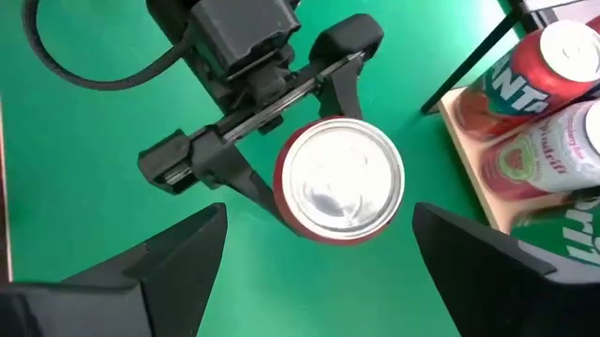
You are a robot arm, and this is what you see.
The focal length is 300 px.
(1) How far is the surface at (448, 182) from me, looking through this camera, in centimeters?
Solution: ~37.5 centimeters
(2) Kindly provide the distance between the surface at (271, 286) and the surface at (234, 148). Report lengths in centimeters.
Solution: ~21.1 centimeters
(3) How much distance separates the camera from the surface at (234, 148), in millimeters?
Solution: ~184 millimeters
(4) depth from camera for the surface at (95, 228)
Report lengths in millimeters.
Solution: ~345 millimeters
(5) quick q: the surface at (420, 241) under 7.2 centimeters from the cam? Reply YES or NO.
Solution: NO
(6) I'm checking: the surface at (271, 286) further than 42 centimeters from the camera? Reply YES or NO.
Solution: NO
